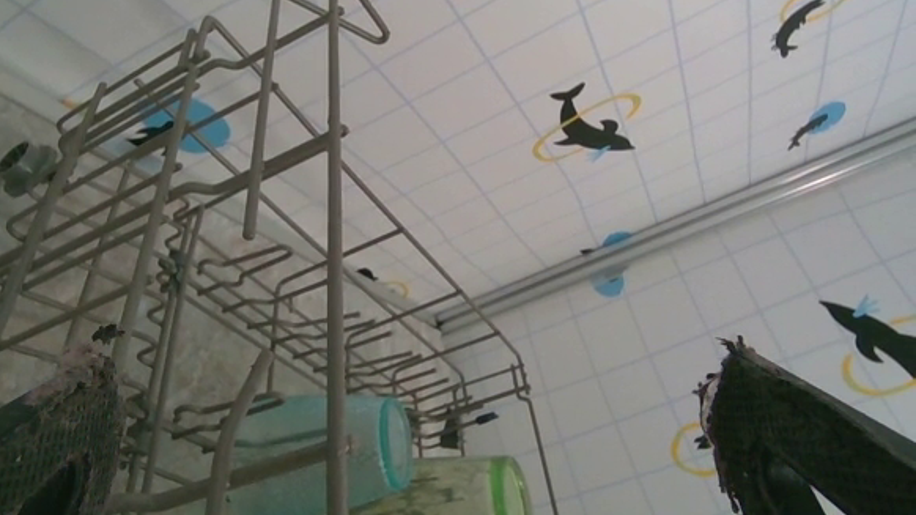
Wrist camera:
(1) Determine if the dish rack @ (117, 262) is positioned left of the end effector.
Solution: yes
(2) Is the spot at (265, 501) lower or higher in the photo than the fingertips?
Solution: Lower.
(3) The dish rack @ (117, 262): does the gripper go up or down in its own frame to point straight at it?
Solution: Down.
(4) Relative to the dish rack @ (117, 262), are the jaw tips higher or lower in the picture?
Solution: Lower.
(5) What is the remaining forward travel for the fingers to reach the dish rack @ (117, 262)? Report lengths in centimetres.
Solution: Approx. 28.5 centimetres.
